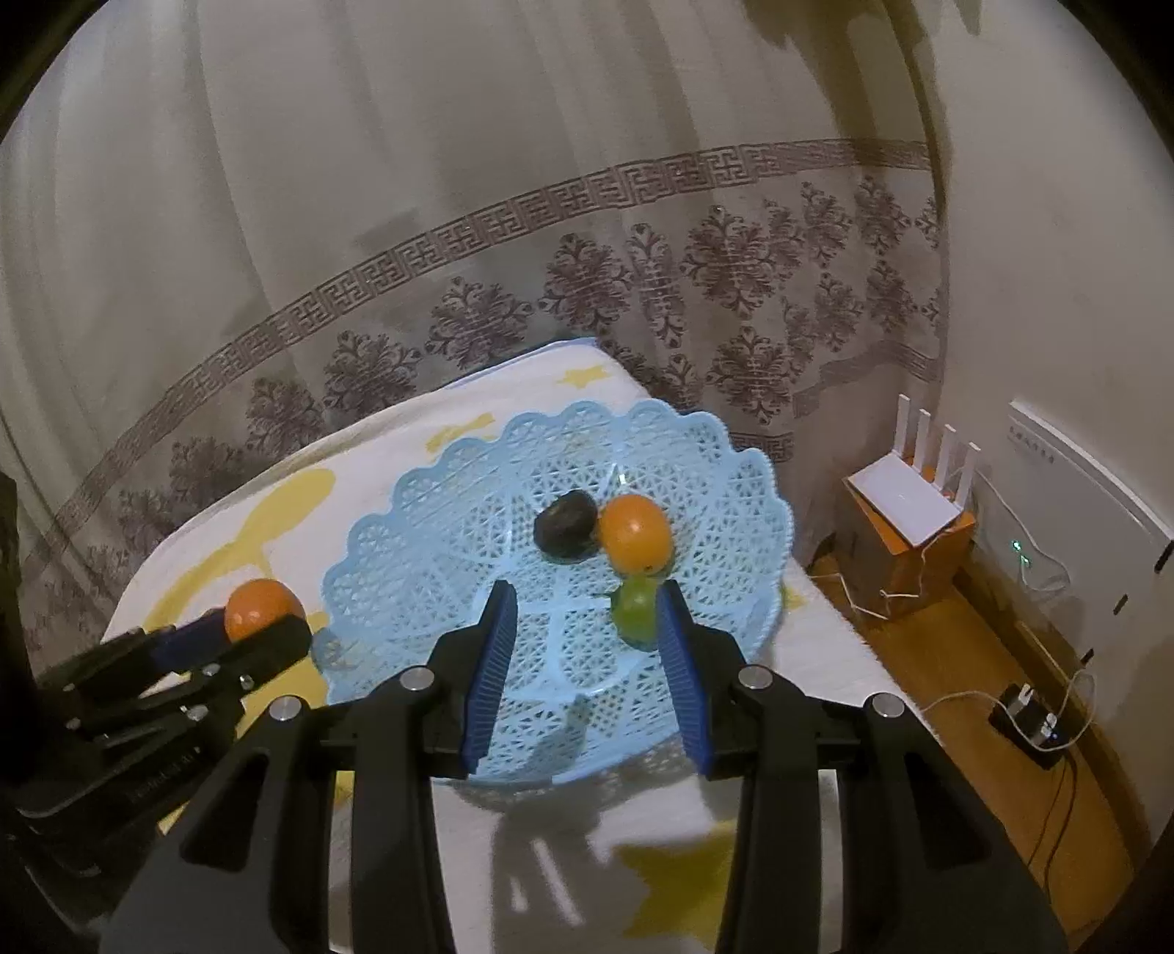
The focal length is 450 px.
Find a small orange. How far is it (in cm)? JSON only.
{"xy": [635, 534], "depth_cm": 20.9}
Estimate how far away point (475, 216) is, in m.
0.465
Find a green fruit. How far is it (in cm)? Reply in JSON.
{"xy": [635, 604], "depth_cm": 18.3}
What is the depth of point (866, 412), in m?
0.772
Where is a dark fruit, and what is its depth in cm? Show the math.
Pixel: (563, 518)
Endpoints: (565, 493), (565, 563)
Size in the image = 563 - 493 = 70 px
Actual size: about 3.9 cm
Depth = focal length * actual size / size in the image = 450 * 3.9 / 70 = 25.1 cm
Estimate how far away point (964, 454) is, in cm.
62.2
